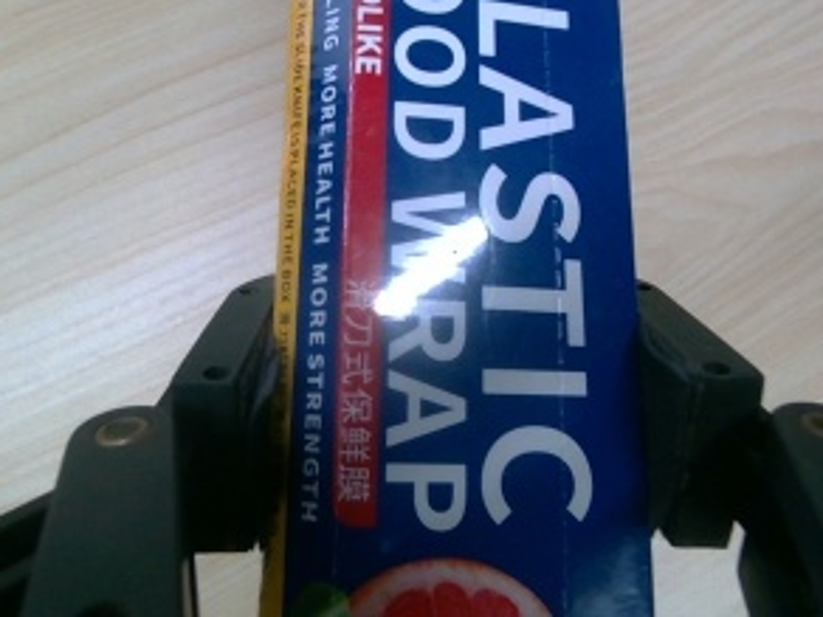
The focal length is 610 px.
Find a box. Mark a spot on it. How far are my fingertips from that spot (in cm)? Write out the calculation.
Where the fingertips would meet: pixel (432, 319), depth: about 11.4 cm
Box: pixel (466, 505), depth: about 7.9 cm
Forward = object depth - fingertip depth = 7.9 - 11.4 = -3.5 cm
Right of the fingertips: about 0.2 cm
Down from the fingertips: about 2.2 cm
Distance = sqrt(forward^2 + right^2 + down^2) = sqrt((-3.5)^2 + 0.2^2 + 2.2^2) = 4.1 cm
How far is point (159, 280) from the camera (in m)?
0.21
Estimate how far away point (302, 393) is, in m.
0.08
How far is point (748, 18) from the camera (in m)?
0.25
